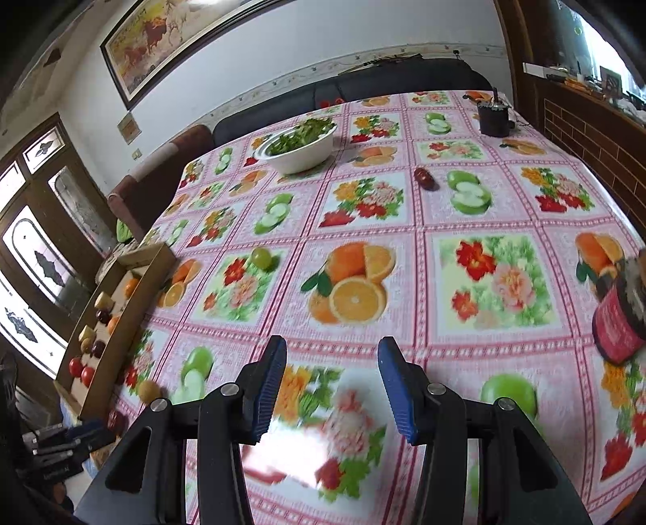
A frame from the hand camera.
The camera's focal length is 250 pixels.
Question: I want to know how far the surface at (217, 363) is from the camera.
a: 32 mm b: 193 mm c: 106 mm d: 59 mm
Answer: b

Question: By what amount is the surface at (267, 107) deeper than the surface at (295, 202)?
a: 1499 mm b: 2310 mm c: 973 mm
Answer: c

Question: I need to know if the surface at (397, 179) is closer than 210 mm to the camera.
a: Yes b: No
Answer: b

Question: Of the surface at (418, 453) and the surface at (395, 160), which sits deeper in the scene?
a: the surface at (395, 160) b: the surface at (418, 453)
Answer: a

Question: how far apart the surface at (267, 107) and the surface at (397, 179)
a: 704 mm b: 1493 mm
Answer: b

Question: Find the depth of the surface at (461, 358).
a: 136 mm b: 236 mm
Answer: a

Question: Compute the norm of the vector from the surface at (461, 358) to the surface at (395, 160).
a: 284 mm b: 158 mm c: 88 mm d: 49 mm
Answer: a

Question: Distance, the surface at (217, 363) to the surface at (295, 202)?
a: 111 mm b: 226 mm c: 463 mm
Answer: b

